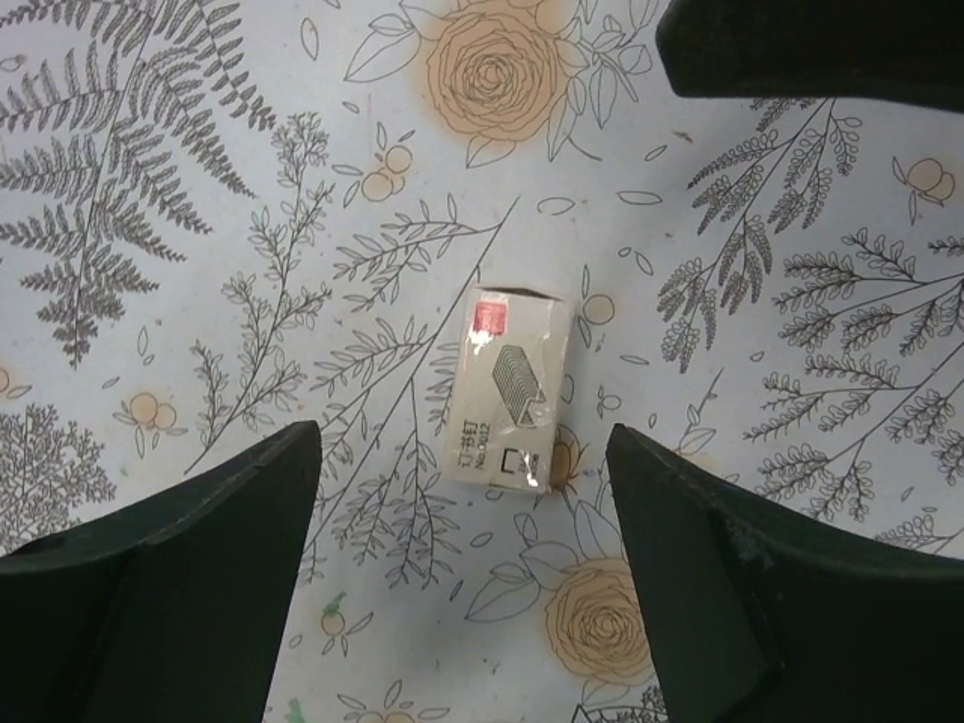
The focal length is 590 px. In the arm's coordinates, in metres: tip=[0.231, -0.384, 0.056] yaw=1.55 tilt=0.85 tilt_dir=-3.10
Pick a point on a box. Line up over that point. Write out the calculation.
Box: at (503, 413)
Where the gripper would land: (469, 429)
Offset right in the picture ≈ 0.010 m
Offset up in the picture ≈ 0.005 m
Picture right, in the arm's axes = (cos(yaw), sin(yaw)) = (cos(1.55), sin(1.55)) = (0.021, 1.000)
Picture up, in the arm's axes = (-sin(yaw), cos(yaw)) = (-1.000, 0.021)
Move = offset right · picture right + offset up · picture up = 0.010 · (0.021, 1.000) + 0.005 · (-1.000, 0.021) = (-0.005, 0.010) m
Target = tip + move = (0.231, -0.384) + (-0.005, 0.010) = (0.226, -0.374) m
Distance to move = √((-0.005)² + 0.010²) = 0.011 m
Already lined up (within 0.02 m)? 0.011 < 0.02, so yes
